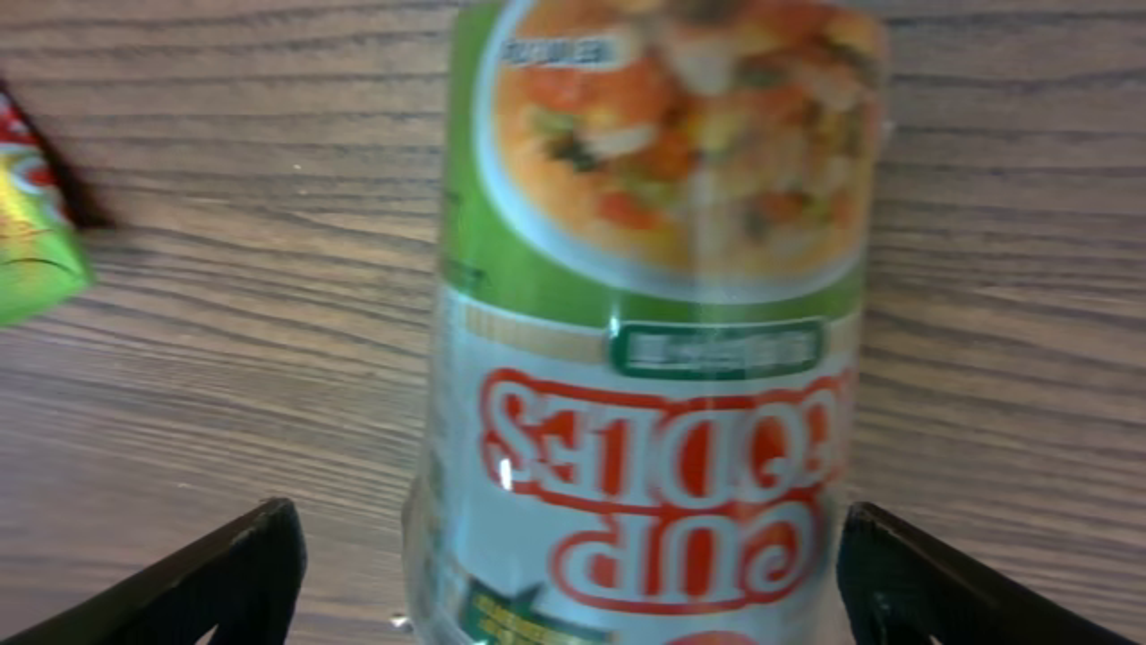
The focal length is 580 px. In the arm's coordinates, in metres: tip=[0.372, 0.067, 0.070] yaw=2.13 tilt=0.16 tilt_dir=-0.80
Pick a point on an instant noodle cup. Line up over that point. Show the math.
Instant noodle cup: pixel (667, 122)
Spot straight below the gripper: (566, 533)
Gap right in the image ~ 0.011 m
Gap up in the image ~ 0.063 m
Image right, in the arm's axes = (cos(yaw), sin(yaw)) = (cos(2.13), sin(2.13)) = (-0.531, 0.848)
Image up, in the arm's axes = (-sin(yaw), cos(yaw)) = (-0.848, -0.531)
Move = gap right * image right + gap up * image up = 0.011 * (-0.531, 0.848) + 0.063 * (-0.848, -0.531) = (-0.059, -0.024) m
Target = tip + move = (0.372, 0.067) + (-0.059, -0.024) = (0.313, 0.043) m
Length of the move = sqrt((-0.059)**2 + (-0.024)**2) = 0.064 m
Lined up already (within 0.02 m)? 0.064 >= 0.02, so no
